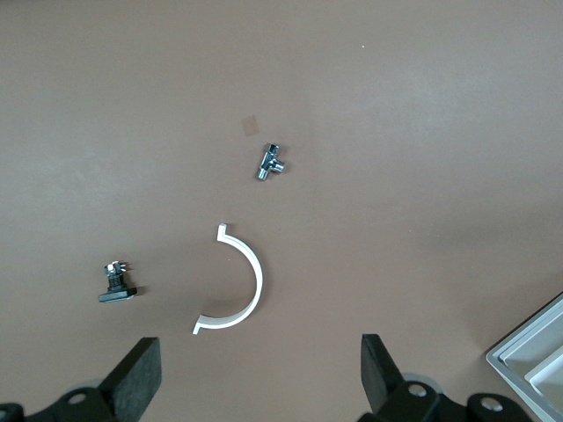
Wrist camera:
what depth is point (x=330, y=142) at Somewhere near 0.551 m.
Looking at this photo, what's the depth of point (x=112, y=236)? That's 0.576 m.
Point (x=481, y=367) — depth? The camera is 0.594 m from point (x=481, y=367).
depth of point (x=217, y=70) 0.539 m or so.
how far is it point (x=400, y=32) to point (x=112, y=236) About 0.575 m apart.
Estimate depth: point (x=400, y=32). Roughly 0.527 m.
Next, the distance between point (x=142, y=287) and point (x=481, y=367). Close to 0.610 m.
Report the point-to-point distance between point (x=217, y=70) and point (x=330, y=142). Looks like 0.213 m.
